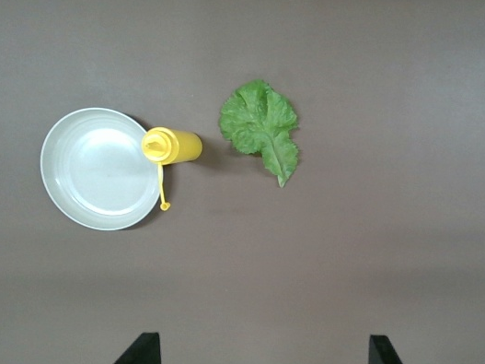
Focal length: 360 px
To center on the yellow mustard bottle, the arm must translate left.
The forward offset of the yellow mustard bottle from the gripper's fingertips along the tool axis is 30.3 cm.
